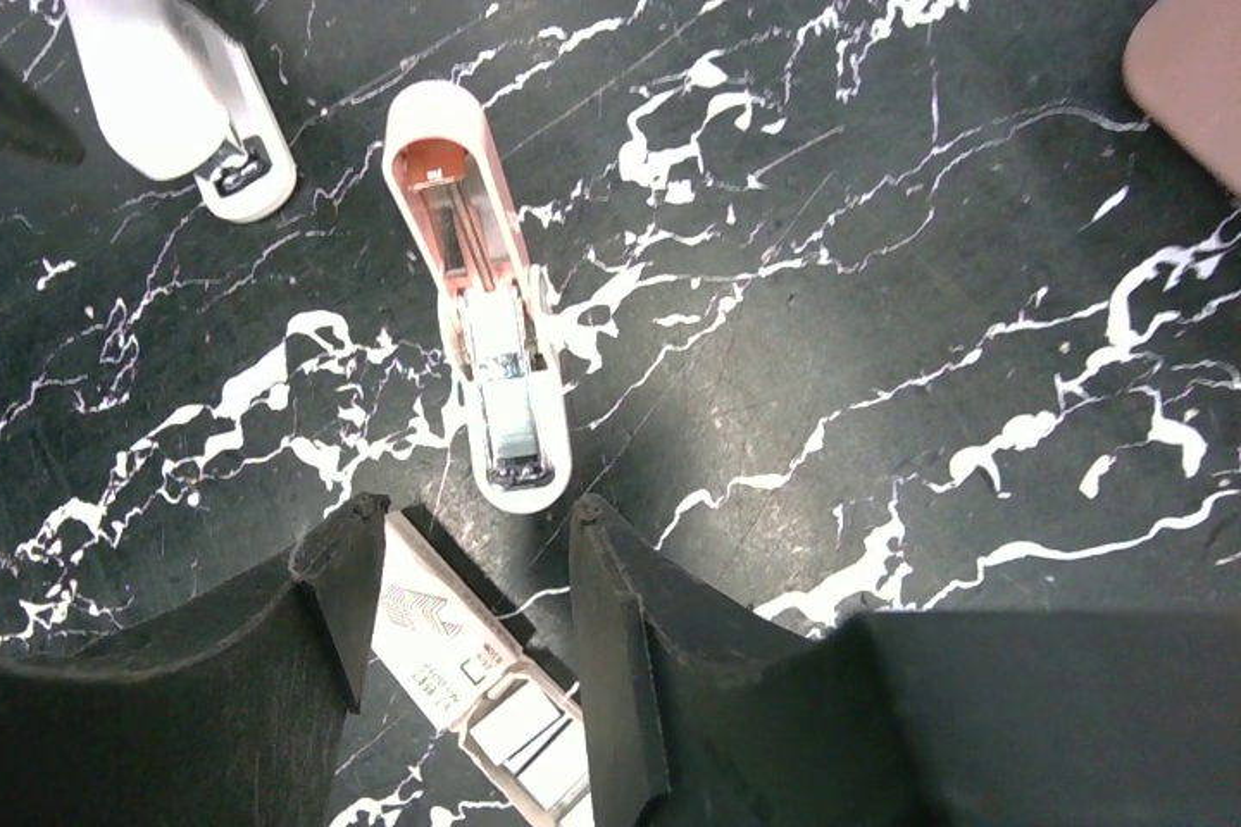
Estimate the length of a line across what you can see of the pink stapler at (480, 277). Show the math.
Real size ≈ 11.1 cm
Endpoints: (422, 81), (549, 505)
Size in the image = √((549 − 422)² + (505 − 81)²) = 443 px
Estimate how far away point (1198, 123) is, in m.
0.173
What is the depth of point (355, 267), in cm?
22.7
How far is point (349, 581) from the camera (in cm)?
11.3
